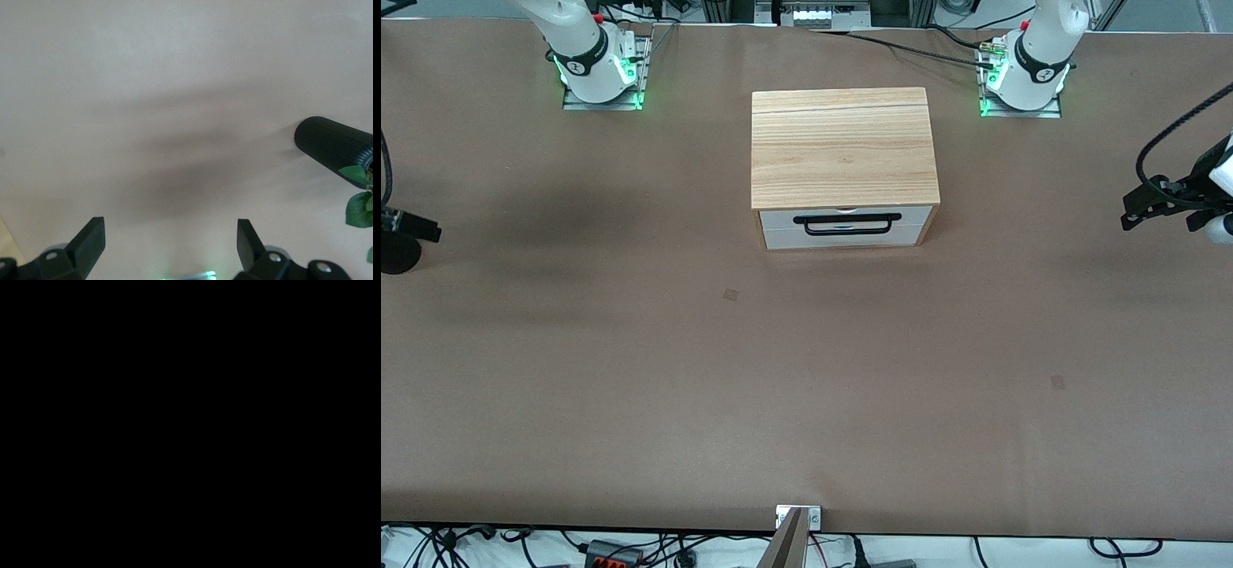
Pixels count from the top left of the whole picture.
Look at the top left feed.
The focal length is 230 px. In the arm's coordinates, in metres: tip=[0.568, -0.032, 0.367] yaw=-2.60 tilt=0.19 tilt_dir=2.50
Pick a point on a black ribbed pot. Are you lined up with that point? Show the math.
Black ribbed pot: pixel (329, 143)
Going straight down, the gripper lands at: (169, 120)
Gap right in the picture ~ 0.309 m
Gap up in the picture ~ -0.030 m
Picture right, in the arm's axes = (cos(yaw), sin(yaw)) = (cos(-2.60), sin(-2.60)) = (-0.857, -0.516)
Picture up, in the arm's axes = (-sin(yaw), cos(yaw)) = (0.516, -0.857)
Move = gap right * picture right + gap up * picture up = 0.309 * (-0.857, -0.516) + (-0.030) * (0.516, -0.857) = (-0.280, -0.134) m
Target = tip + move = (0.568, -0.032) + (-0.280, -0.134) = (0.288, -0.166) m
Length of the move = sqrt((-0.280)**2 + (-0.134)**2) = 0.310 m
Lined up (within 0.02 m)? 0.310 >= 0.02, so no
